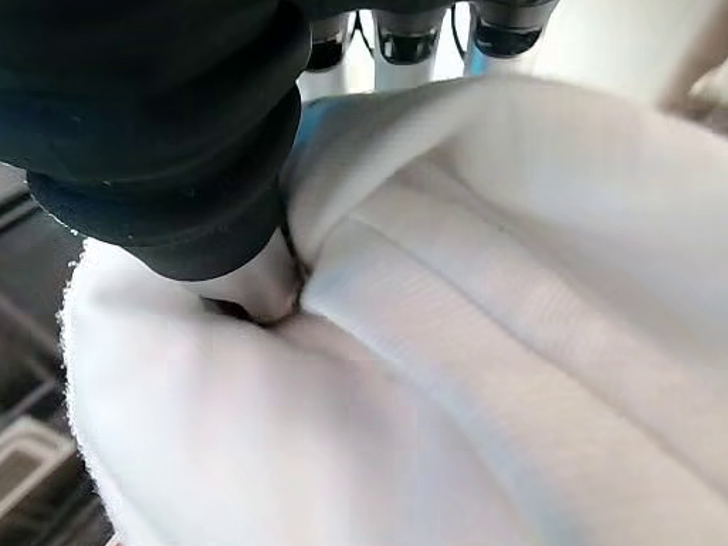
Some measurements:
Q1. What distance separates the spot at (178, 277) from the camera, in millimetres?
A1. 75mm or so.

Q2. what depth is the spot at (257, 124) at
Use millimetres.
A2. 65mm or so.

Q3. Distance of the spot at (494, 451) from camera < 40mm?
A3. No.

Q4. Estimate the camera's range to the spot at (216, 295). Use millimetres.
A4. 81mm from the camera.

Q5. What is the distance between the camera and the spot at (24, 94), in millimetres?
A5. Roughly 47mm from the viewpoint.

Q6. Tell me the distance from the camera to the spot at (112, 236). Use millimetres.
A6. Roughly 63mm.

Q7. So how far away from us is the spot at (687, 369) in this picture, in millimetres?
A7. 79mm or so.

Q8. How far does the spot at (178, 277) sit from the spot at (257, 124), in millimetres?
A8. It comes to 30mm.

